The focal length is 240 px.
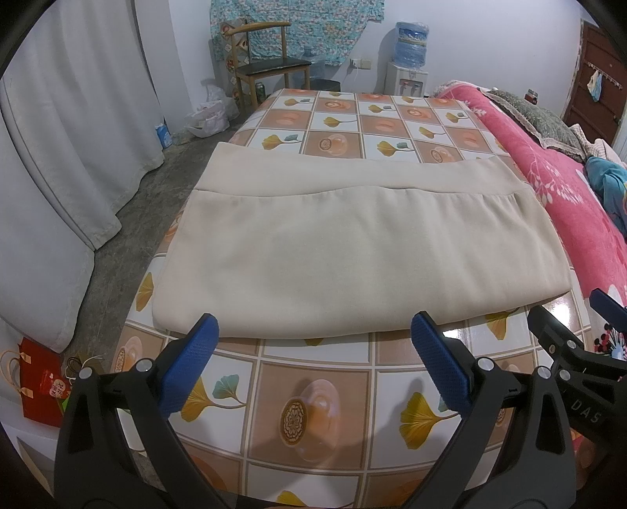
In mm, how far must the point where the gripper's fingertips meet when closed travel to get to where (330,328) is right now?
64

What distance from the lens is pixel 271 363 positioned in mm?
187

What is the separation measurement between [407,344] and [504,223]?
192 millimetres

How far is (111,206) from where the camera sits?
1014 millimetres

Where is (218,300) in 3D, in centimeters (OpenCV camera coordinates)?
(-8.6, 4.5, 20.3)

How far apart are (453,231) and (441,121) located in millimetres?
412

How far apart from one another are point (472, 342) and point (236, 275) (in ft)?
0.789

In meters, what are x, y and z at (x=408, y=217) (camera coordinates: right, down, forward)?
(0.090, -0.032, 0.216)

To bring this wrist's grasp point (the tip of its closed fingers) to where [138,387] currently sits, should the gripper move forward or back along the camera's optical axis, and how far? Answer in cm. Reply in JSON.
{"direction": "back", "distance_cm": 8.2}

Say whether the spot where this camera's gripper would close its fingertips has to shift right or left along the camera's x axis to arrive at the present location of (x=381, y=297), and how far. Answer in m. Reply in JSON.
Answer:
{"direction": "right", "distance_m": 0.054}

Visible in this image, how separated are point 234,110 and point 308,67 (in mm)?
667

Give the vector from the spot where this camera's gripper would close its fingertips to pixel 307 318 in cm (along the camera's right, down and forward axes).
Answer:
(-0.5, 2.0, 6.0)

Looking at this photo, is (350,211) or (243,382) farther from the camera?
(350,211)

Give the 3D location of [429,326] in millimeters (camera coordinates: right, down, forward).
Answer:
(50, 33, 93)

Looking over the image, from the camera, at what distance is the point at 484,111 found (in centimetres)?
47.2

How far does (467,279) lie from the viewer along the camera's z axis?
18.4 centimetres

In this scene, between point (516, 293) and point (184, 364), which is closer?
point (184, 364)

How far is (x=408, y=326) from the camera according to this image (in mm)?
185

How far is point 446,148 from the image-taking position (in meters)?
0.389

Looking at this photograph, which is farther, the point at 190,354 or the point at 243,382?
the point at 243,382

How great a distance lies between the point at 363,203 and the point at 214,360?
0.204 m

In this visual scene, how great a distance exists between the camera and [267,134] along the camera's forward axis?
407 millimetres

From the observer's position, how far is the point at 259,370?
18.4 cm

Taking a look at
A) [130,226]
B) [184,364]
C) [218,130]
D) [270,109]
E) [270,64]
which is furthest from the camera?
[218,130]

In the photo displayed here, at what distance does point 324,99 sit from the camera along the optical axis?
51.8cm

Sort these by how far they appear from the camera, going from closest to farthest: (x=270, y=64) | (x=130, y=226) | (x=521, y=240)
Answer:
1. (x=521, y=240)
2. (x=130, y=226)
3. (x=270, y=64)

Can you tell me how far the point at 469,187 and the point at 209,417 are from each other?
39.0cm
